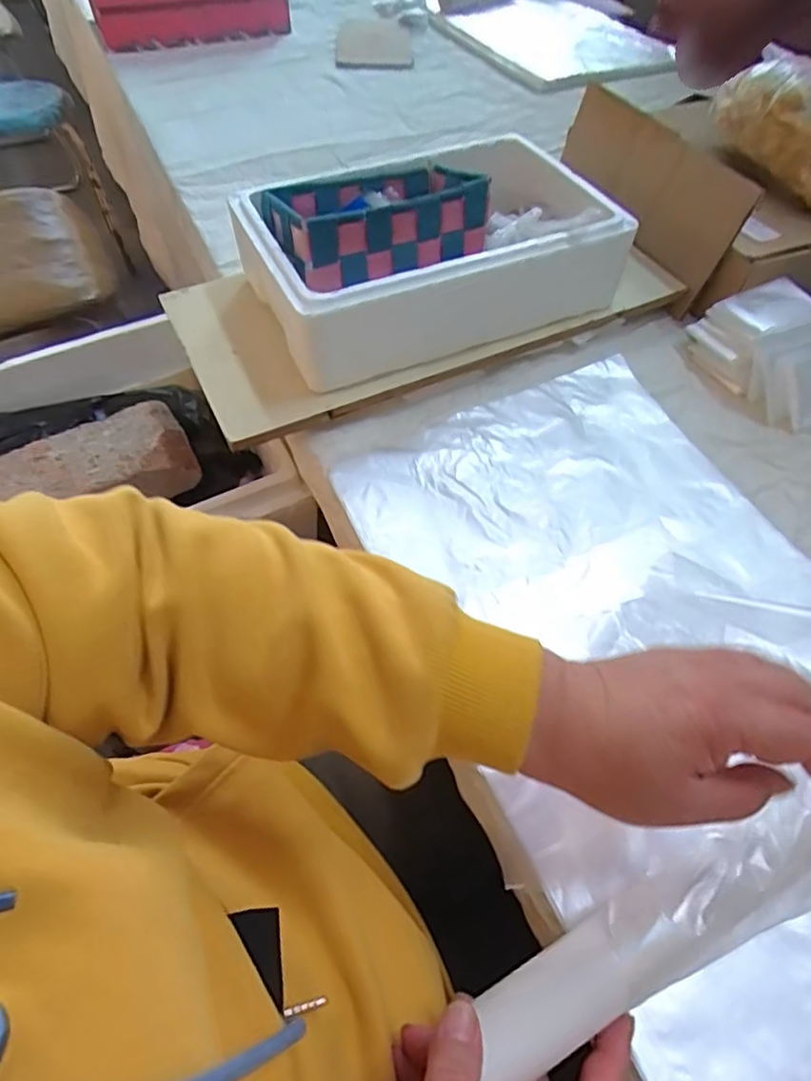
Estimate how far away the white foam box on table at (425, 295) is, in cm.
58.2
